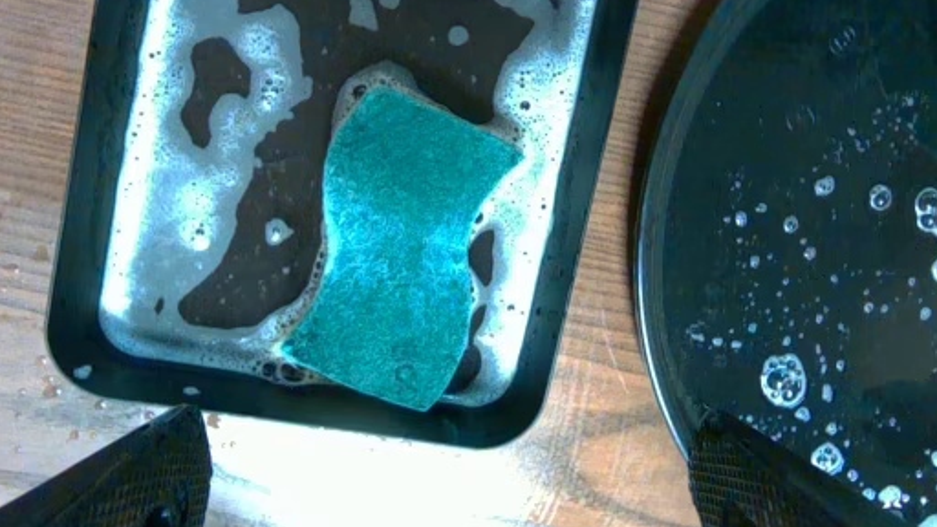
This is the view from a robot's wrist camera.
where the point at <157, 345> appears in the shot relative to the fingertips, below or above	above
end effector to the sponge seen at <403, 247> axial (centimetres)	13.4
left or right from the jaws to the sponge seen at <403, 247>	left
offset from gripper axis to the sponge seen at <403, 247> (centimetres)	left 1.8, down 3.7
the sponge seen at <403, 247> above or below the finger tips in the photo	above
